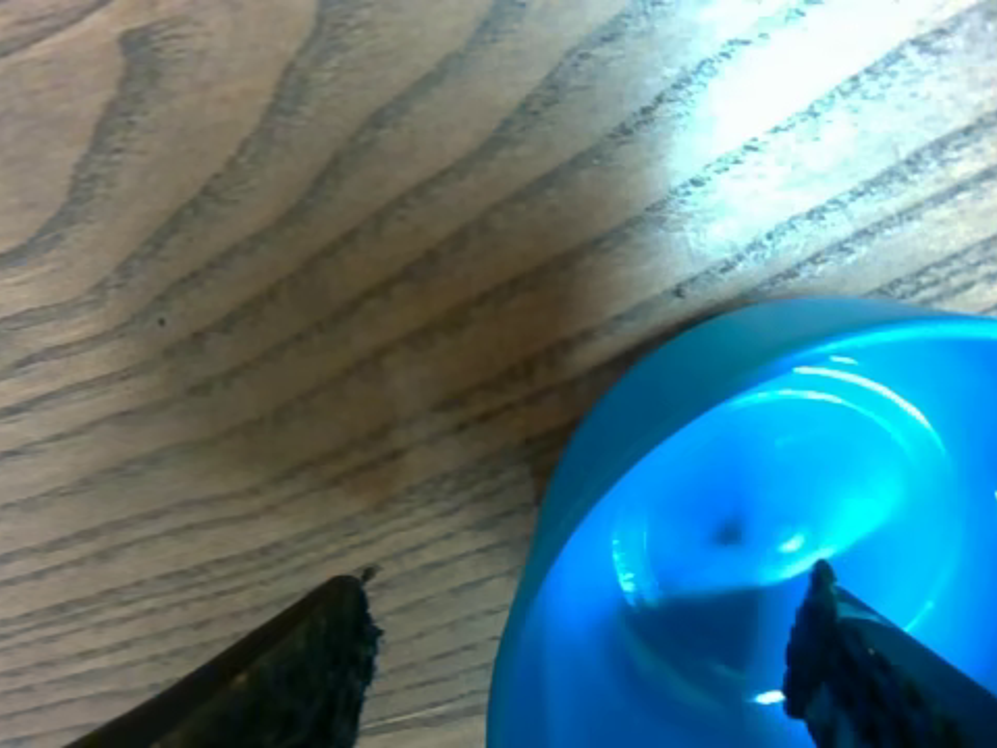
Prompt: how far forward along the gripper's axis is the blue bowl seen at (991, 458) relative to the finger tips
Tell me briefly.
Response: Approximately 0.4 inches.

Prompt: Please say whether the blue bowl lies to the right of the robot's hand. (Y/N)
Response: Y

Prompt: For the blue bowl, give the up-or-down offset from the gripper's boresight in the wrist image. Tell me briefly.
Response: Shift 0.7 inches up to line up.

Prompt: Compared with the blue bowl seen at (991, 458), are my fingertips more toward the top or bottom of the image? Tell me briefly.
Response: The fingertips are nearer the bottom of the image than the blue bowl seen at (991, 458).

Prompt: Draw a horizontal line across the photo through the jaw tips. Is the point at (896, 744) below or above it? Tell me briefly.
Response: In the photo, the point at (896, 744) is below the jaw tips.

